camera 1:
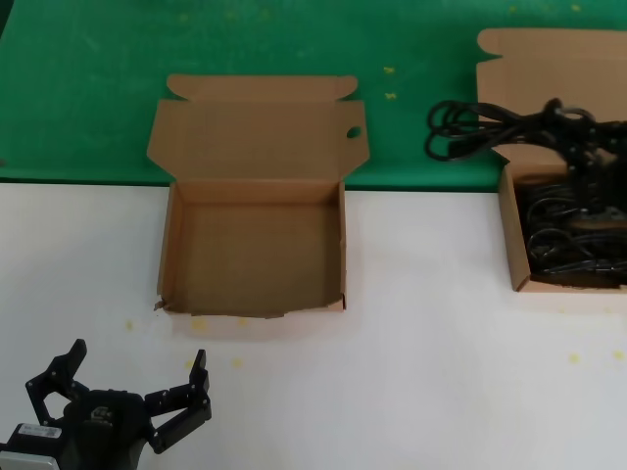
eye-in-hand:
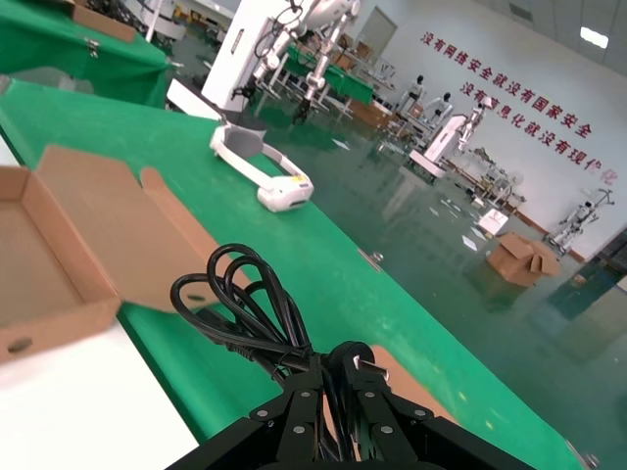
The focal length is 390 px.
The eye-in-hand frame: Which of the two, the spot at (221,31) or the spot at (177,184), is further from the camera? the spot at (221,31)
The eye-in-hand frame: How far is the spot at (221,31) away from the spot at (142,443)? approx. 6.35 meters
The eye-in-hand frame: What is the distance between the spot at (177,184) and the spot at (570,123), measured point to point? approx. 7.10 meters
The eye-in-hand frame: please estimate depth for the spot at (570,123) approx. 6.07 meters
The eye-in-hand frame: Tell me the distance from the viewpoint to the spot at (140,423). approx. 0.37 meters
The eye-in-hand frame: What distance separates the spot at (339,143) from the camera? approx. 4.83 meters
